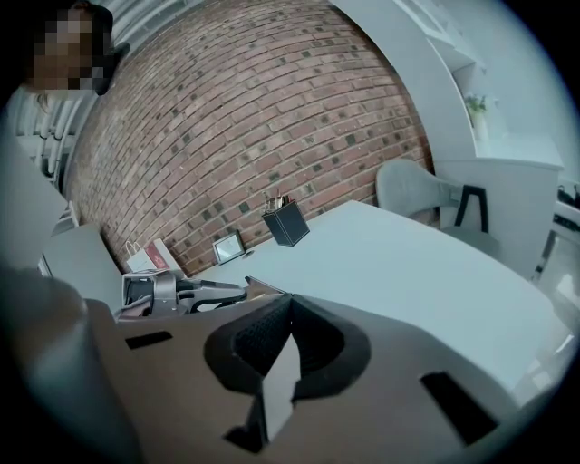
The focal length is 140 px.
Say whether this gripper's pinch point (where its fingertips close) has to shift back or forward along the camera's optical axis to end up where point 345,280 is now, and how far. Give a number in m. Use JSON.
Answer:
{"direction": "forward", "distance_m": 0.097}

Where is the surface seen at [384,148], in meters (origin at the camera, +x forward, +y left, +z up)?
(0.487, -0.422, 0.362)

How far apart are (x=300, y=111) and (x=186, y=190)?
59.1cm

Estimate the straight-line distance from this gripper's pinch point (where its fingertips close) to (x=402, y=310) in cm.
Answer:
14.4

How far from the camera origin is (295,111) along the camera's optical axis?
443 mm

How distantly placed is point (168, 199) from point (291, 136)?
2.088 feet

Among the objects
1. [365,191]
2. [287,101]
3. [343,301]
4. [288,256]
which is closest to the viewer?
[343,301]

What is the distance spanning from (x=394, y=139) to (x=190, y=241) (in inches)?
43.11

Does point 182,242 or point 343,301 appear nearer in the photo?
point 343,301

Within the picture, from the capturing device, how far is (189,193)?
52.6 centimetres

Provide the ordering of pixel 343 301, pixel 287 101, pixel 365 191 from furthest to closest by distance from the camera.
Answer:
pixel 365 191, pixel 287 101, pixel 343 301

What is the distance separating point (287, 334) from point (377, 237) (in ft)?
0.80

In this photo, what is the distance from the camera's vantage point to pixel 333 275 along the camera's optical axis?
227 mm

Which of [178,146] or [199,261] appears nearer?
[178,146]

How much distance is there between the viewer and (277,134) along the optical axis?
472 millimetres

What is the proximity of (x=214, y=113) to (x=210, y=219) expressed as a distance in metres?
0.46

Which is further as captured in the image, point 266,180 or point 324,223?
point 266,180

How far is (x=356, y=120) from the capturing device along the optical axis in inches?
17.79

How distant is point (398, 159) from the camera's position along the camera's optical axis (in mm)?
493

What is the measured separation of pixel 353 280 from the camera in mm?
195

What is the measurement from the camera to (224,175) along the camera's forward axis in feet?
1.68

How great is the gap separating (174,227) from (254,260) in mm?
490

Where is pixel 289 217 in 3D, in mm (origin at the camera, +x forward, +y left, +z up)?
(393, 1, 33)

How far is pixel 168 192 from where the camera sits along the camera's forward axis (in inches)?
20.34

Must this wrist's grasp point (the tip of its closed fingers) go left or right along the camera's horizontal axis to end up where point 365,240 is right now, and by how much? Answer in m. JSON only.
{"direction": "right", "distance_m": 0.163}

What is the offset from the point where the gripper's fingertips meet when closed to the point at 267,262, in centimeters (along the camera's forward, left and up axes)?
(28.3, 5.8, -4.4)

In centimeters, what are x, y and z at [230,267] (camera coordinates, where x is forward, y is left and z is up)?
(49.7, 23.0, -15.0)
